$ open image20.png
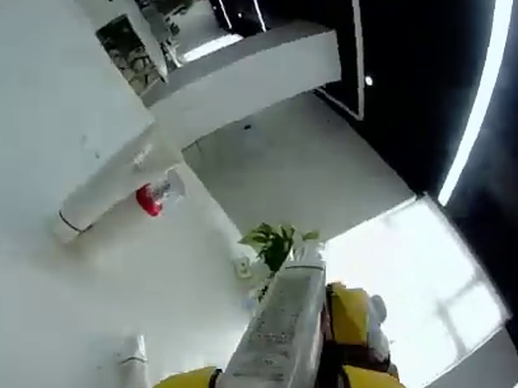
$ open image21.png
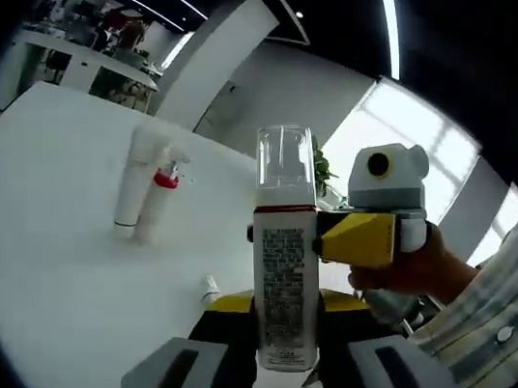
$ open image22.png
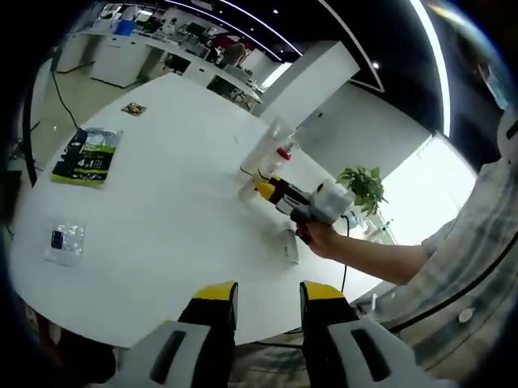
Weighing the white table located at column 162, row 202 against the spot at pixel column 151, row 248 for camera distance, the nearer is the spot at pixel column 151, row 248.
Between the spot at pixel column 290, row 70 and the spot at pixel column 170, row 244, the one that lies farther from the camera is the spot at pixel column 290, row 70.
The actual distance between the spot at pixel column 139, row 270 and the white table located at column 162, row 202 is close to twelve centimetres.
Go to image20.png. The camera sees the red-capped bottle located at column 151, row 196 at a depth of twenty-nine centimetres.
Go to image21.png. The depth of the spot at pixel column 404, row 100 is one hundred ninety-one centimetres.
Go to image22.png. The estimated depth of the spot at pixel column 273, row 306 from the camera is twenty-six centimetres.
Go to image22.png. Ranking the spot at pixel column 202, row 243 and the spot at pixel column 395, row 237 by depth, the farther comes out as the spot at pixel column 395, row 237.
